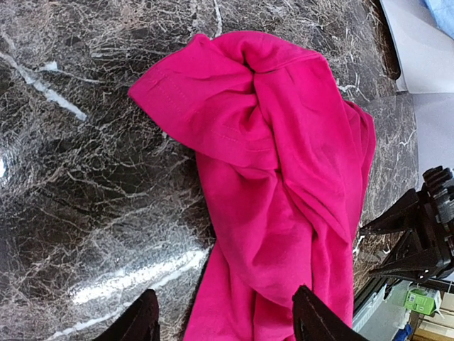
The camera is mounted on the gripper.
Query: Quick sanity check: is the cloth near (251, 99) closer than 20 cm to the end effector tips? Format: JSON
Result: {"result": true}
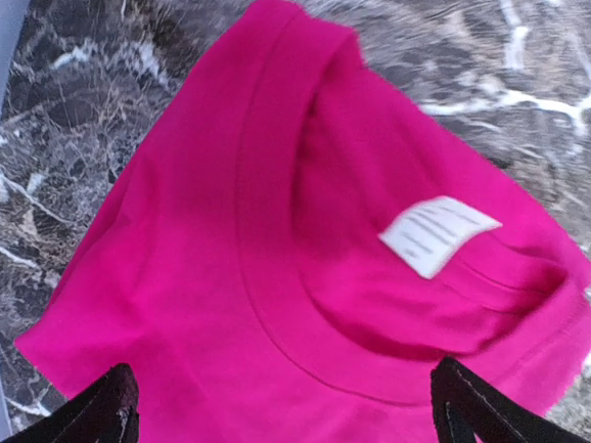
Query: Quick sanity check: is the garment near (232, 271) closer than 2 cm to the end effector tips? Format: JSON
Result: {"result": false}
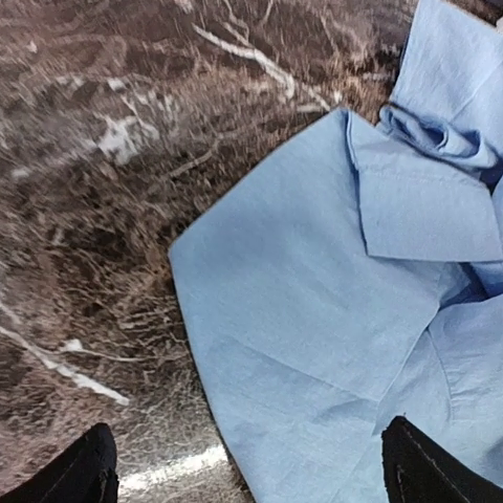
Query: Quick sanity check: is the cloth near (367, 283) closer than 23 cm to the end effector tips? Format: JSON
Result: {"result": true}
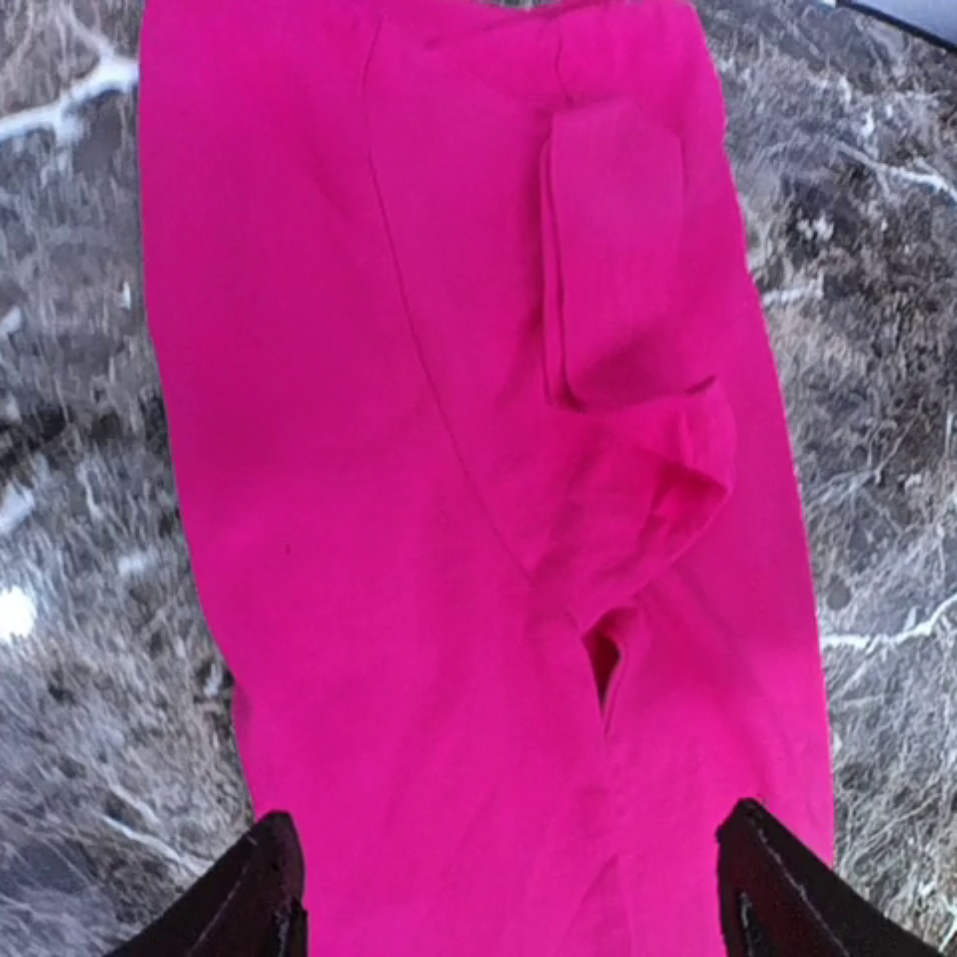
Query: Quick sanity check: is the garment near (485, 469) closer than 9.3 cm to the end effector tips? Format: JSON
Result: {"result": false}
